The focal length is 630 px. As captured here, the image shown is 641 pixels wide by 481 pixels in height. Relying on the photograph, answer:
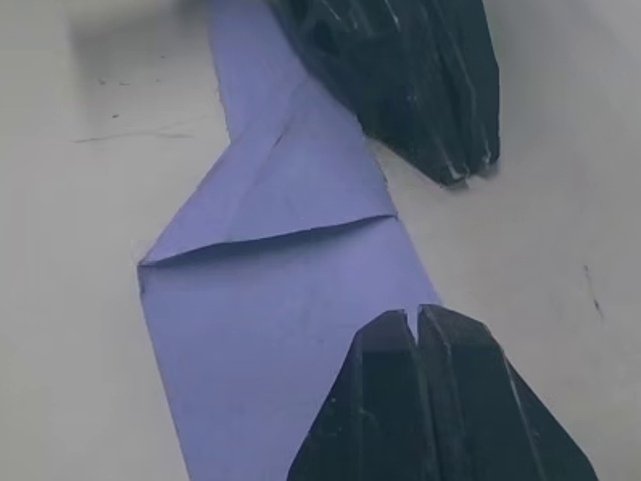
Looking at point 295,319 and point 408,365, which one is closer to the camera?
point 408,365

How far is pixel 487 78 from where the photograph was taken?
0.118 meters

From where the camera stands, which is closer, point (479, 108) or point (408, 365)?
point (408, 365)

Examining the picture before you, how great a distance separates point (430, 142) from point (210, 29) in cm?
5.8

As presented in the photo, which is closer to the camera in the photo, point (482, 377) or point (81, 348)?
point (482, 377)

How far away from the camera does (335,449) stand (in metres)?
0.068

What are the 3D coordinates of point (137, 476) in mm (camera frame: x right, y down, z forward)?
(-27, 36, 95)

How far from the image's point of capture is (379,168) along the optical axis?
12.1cm

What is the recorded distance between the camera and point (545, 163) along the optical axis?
0.121 meters

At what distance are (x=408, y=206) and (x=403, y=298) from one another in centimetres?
1.9

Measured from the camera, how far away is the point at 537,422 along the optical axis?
69mm

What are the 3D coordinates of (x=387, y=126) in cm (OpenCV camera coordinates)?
(1.3, -2.2, 12.3)

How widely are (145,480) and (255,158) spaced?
0.059m

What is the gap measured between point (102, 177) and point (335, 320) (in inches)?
2.16

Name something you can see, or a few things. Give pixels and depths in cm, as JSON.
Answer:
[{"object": "paper", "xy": [269, 298], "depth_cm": 10.7}]

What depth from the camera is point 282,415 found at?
94mm

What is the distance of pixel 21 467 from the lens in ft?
0.317

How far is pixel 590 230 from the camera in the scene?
11.4 cm
